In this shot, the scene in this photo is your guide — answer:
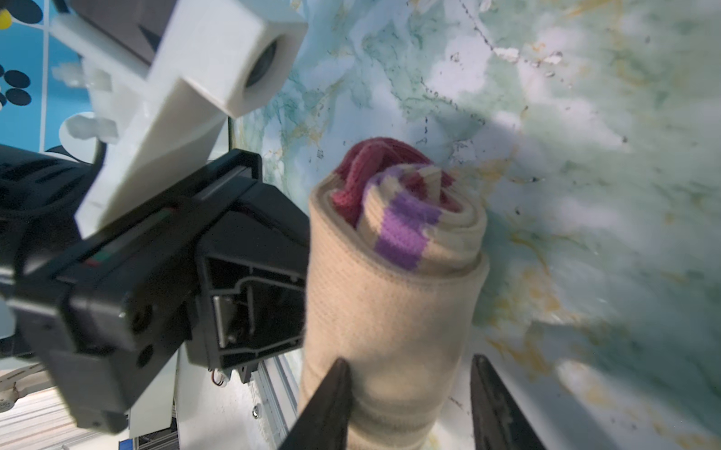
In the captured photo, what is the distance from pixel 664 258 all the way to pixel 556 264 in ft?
0.087

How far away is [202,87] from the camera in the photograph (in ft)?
0.285

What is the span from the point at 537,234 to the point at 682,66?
2.12 inches

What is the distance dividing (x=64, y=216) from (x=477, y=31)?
0.170 m

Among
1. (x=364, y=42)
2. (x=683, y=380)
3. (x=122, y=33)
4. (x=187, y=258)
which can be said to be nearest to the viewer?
(x=683, y=380)

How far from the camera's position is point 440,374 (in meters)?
0.090

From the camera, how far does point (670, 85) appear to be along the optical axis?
0.201ft

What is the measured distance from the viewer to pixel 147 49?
88mm

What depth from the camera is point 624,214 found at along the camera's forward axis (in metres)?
0.071

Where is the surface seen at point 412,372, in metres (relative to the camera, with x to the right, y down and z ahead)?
(0.015, 0.038, 0.087)

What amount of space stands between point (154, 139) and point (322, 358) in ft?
0.259

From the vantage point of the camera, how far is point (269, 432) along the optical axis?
28.9cm

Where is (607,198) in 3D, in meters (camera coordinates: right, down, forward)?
(0.068, -0.007, 0.074)

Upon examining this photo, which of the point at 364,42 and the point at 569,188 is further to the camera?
the point at 364,42

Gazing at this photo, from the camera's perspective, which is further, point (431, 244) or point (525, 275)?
point (525, 275)

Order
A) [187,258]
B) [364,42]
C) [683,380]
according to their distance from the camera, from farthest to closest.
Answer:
1. [364,42]
2. [187,258]
3. [683,380]

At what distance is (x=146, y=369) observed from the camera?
0.385ft

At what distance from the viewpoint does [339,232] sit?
0.084 metres

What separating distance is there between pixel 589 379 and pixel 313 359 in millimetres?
81

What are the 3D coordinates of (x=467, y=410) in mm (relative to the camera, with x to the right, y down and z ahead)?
(42, 67, 118)

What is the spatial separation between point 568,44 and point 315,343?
0.377ft

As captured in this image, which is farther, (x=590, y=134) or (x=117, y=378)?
(x=117, y=378)

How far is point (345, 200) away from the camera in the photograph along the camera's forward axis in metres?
0.091
